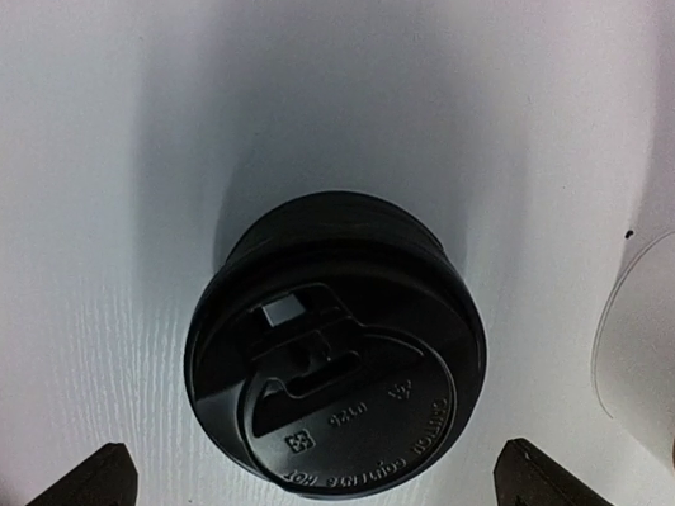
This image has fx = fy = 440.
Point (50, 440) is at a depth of 164 mm.
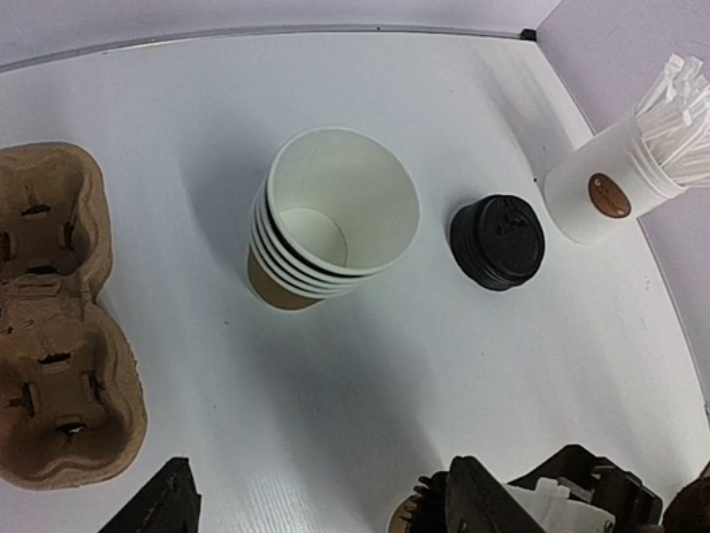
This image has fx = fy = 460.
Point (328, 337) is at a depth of 361 mm.
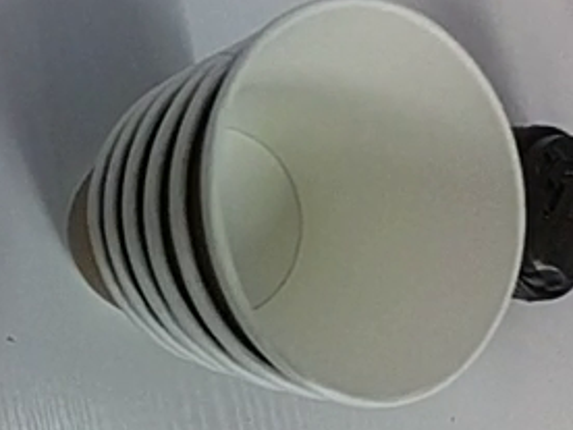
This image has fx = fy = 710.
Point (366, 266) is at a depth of 205 mm.
